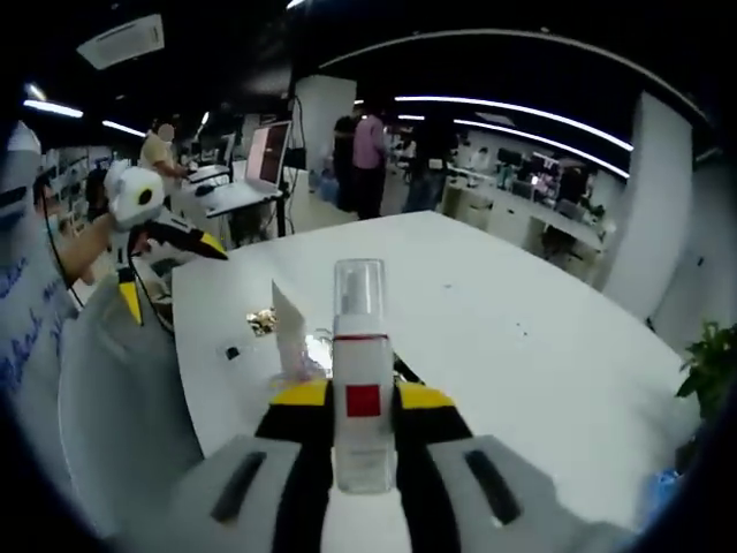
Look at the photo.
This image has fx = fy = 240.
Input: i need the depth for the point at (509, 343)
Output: 41.2 cm
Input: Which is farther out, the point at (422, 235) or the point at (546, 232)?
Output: The point at (546, 232)
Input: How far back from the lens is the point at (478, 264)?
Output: 70.4 cm
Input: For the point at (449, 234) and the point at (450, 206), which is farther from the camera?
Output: The point at (450, 206)
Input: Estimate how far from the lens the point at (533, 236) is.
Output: 207.9 cm
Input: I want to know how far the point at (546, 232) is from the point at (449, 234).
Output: 248.1 cm
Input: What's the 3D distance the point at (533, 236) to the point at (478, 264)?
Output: 199.3 cm
